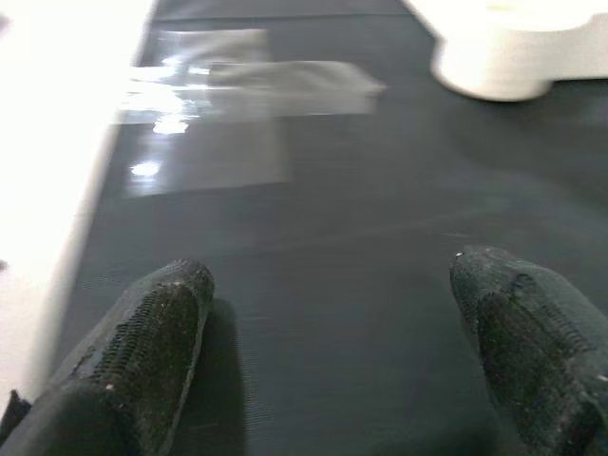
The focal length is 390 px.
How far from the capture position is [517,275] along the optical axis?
2.93 inches

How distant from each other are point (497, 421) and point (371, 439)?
28 mm

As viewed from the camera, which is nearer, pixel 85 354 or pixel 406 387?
pixel 85 354

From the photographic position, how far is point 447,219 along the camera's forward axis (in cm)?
13.9

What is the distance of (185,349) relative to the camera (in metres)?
0.078

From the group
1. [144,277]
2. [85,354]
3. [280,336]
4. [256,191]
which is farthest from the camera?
[256,191]

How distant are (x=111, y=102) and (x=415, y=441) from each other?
7.48 inches

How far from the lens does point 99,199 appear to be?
0.142 m

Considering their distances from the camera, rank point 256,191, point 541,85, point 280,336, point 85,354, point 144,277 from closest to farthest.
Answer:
point 85,354
point 144,277
point 280,336
point 256,191
point 541,85

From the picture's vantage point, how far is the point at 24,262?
121 mm

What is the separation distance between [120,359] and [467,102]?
0.675 ft

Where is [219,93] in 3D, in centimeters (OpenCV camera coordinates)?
(-4.4, -6.9, 19.6)

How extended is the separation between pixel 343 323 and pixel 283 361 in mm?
19

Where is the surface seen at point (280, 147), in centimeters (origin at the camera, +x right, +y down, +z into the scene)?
(-1.1, -3.5, 17.0)

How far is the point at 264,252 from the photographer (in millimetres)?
127

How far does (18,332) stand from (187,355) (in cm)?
6.0

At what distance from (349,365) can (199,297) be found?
0.042 metres

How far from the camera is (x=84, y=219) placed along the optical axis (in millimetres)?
135

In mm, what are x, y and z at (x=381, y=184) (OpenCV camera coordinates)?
(30, -17, 155)

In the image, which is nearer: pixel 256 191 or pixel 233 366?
pixel 233 366

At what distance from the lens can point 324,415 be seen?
0.091m

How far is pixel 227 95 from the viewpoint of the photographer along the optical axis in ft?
0.640

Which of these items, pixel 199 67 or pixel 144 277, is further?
pixel 199 67
